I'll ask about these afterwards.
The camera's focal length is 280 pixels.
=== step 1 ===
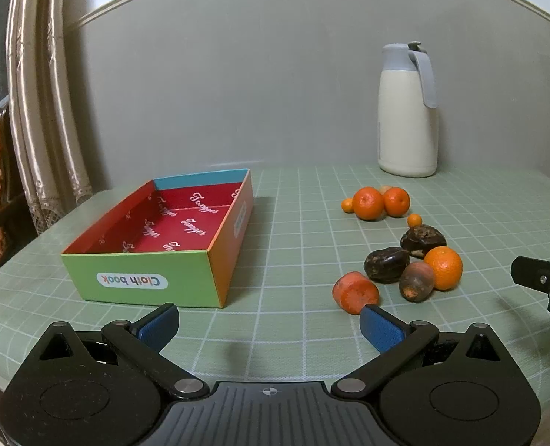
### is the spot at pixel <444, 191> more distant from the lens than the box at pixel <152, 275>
yes

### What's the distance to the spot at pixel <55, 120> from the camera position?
That's 562 mm.

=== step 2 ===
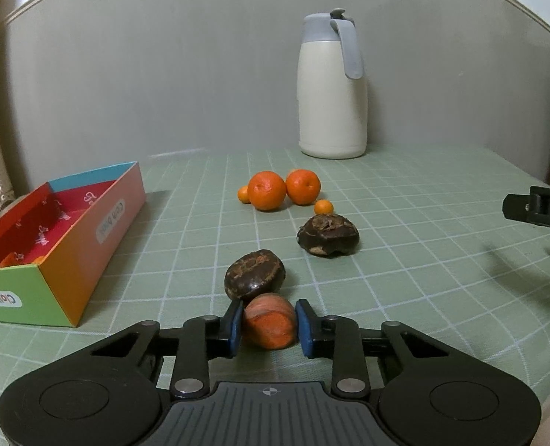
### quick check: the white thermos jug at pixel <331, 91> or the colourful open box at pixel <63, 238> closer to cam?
That would be the colourful open box.

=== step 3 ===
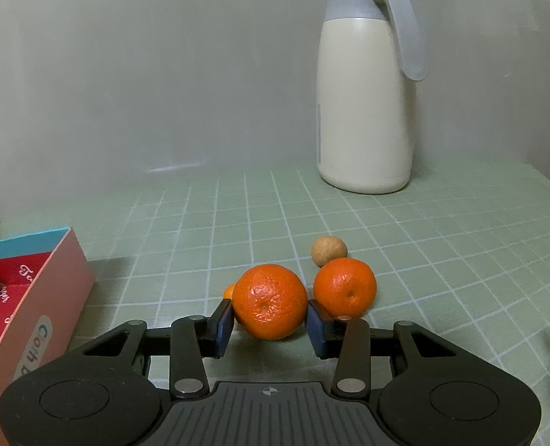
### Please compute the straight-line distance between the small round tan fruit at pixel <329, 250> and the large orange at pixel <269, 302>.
Around 87 mm.

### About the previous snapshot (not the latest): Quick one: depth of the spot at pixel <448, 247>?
About 227 mm from the camera.

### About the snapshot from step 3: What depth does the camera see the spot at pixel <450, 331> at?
Somewhere near 152 mm.

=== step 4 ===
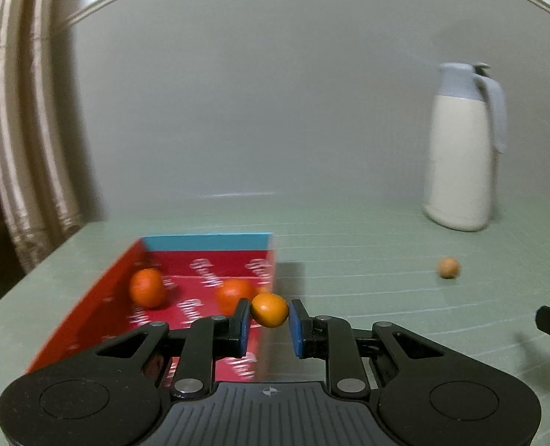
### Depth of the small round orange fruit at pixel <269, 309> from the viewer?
136 mm from the camera.

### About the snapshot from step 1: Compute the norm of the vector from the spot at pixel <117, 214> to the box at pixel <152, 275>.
Around 168 mm, point to point.

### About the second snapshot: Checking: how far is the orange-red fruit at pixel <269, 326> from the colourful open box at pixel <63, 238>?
Roughly 161 mm in a straight line.

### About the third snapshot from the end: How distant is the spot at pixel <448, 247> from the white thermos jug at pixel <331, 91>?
Roughly 319 mm.

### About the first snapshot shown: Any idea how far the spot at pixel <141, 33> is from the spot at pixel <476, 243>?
Approximately 836 mm.

